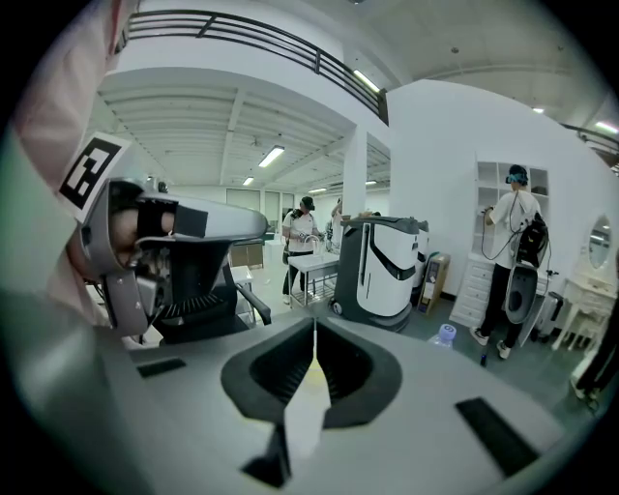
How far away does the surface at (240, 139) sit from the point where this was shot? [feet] Looking through the camera, the surface at (240, 139) is about 7.2 ft away.
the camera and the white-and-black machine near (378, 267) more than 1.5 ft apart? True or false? True.
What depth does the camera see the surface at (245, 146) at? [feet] The surface at (245, 146) is at a depth of 8.2 ft.
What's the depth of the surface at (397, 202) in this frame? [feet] Along the camera's viewing axis, the surface at (397, 202) is 7.1 ft out.
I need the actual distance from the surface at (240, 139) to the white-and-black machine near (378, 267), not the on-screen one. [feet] The actual distance between the surface at (240, 139) and the white-and-black machine near (378, 267) is close to 10.2 ft.
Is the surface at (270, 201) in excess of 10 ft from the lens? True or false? True.
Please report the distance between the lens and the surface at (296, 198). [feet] The distance from the camera to the surface at (296, 198) is 17.9 ft.
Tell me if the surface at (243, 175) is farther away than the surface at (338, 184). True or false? False.
